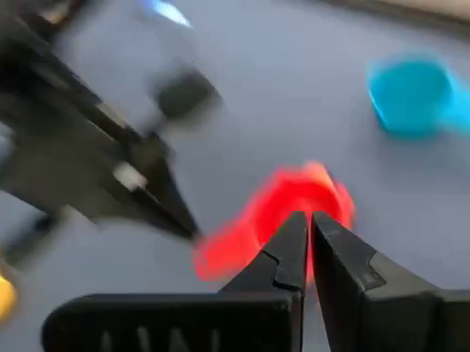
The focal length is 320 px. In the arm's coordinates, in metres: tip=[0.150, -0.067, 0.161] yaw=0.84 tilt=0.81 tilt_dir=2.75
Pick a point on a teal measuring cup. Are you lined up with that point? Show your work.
Teal measuring cup: pixel (426, 103)
Where the gripper would land, going straight down: (366, 273)
Offset right in the image ≈ 0.066 m
Offset up in the image ≈ 0.139 m
Image right, in the arm's axes = (cos(yaw), sin(yaw)) = (cos(0.84), sin(0.84)) = (0.667, 0.745)
Image up, in the arm's axes = (-sin(yaw), cos(yaw)) = (-0.745, 0.667)
Move = offset right * image right + offset up * image up = 0.066 * (0.667, 0.745) + 0.139 * (-0.745, 0.667) = (-0.060, 0.142) m
Goal = tip + move = (0.150, -0.067) + (-0.060, 0.142) = (0.090, 0.075) m
Length of the move = sqrt((-0.060)^2 + 0.142^2) = 0.154 m
Lined up (within 0.02 m)? 0.154 >= 0.02, so no
